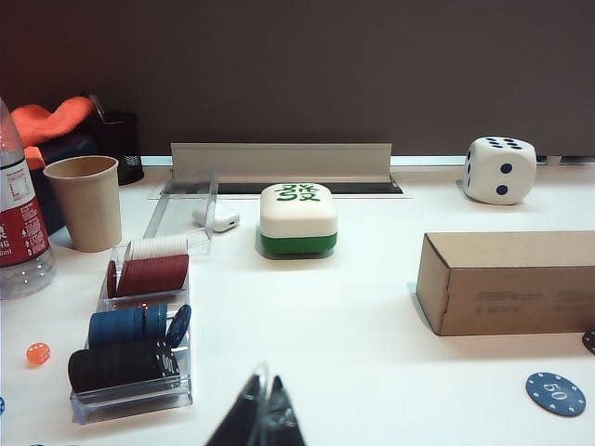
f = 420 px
Along where the gripper points, the separation between its tips and the small orange ball @ (x=38, y=352) is 17.2 cm.
Along where the gripper points, the separation between its tips and the box @ (x=484, y=282) is 21.1 cm.
The side-to-side move that centers the gripper on the small orange ball @ (x=38, y=352) is 19.9 cm to the left.
